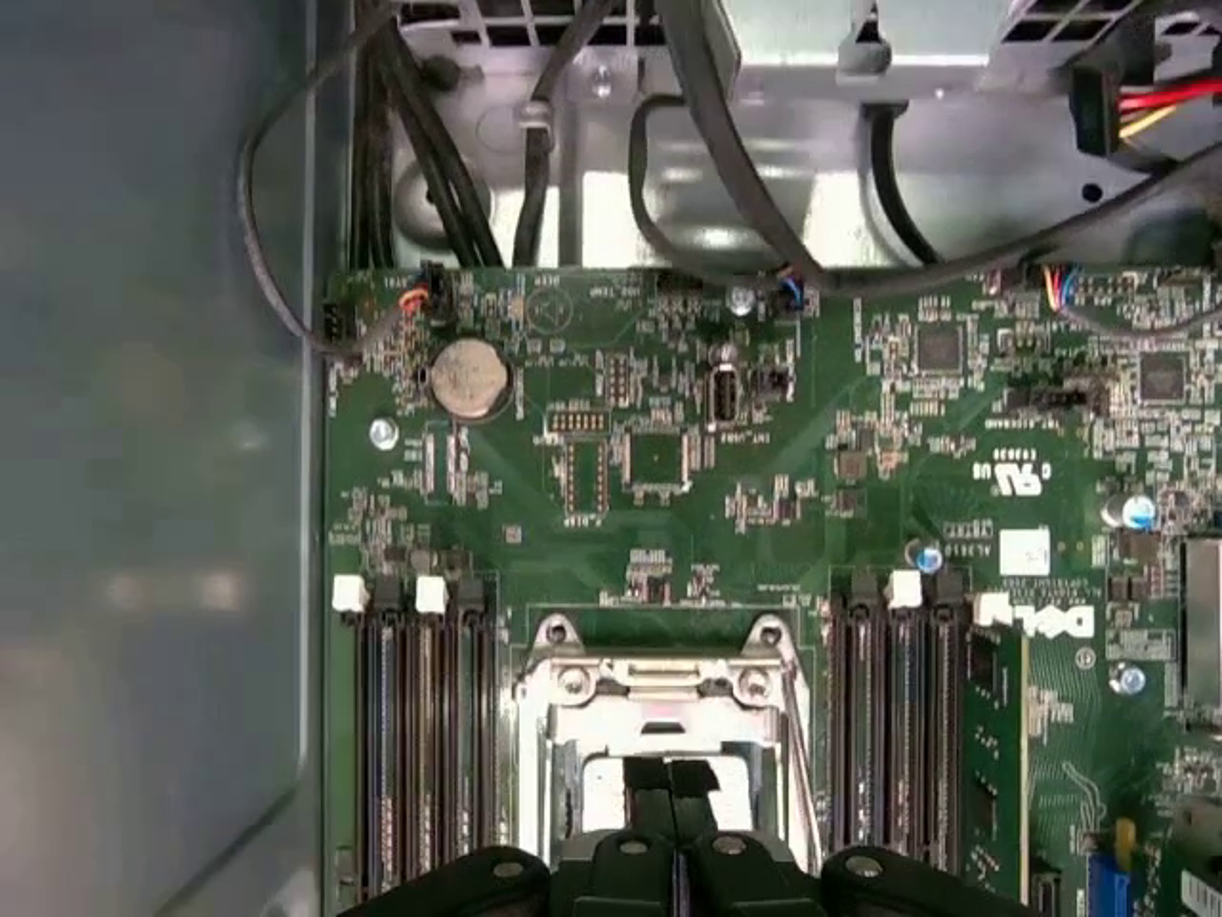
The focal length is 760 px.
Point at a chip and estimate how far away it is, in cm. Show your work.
Position in the image: (1165, 371)
Opposite edges: (1161, 354), (1161, 402)
Span in the image = 402 - 354 = 48 px
Actual span ~ 1.2 cm
Depth = focal length * actual span / span in the image = 760 * 1.2 / 48 = 19.0 cm
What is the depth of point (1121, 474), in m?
0.20
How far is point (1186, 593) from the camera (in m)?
0.19
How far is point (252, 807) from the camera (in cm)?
16.9
